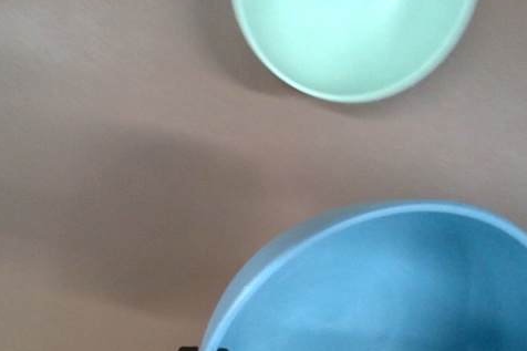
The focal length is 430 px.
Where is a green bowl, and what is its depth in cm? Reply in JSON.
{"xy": [352, 28], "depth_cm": 28.2}
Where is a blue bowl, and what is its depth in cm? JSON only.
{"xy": [414, 321], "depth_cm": 18.9}
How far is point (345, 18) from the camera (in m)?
0.282
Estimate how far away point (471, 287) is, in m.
0.174
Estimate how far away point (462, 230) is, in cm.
15.9
